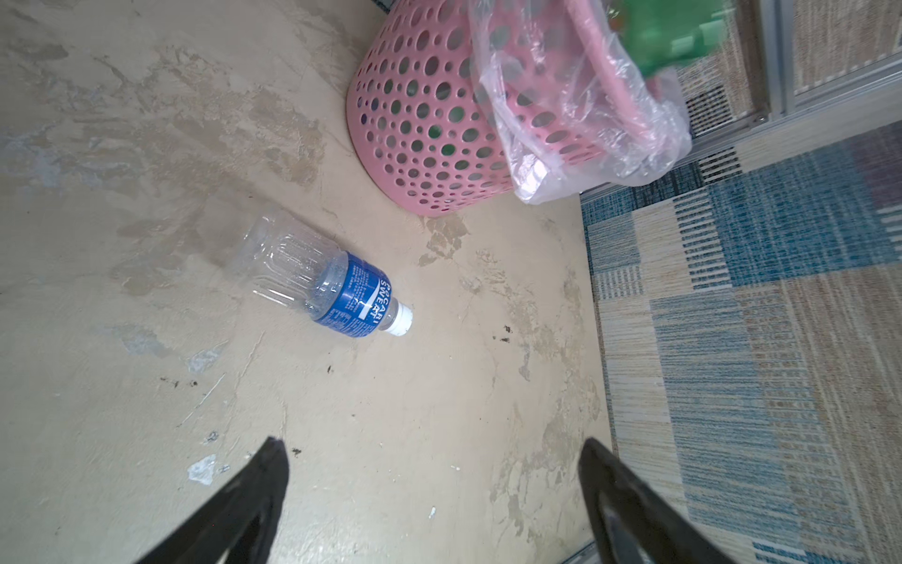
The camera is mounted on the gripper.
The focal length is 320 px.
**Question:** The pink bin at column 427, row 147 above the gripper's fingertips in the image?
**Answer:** Yes.

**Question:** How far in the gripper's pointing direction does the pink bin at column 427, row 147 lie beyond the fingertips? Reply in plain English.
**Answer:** 25 centimeters.

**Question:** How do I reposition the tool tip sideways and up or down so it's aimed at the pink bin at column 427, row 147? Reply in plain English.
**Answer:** Jog 0 centimeters left and 5 centimeters up.

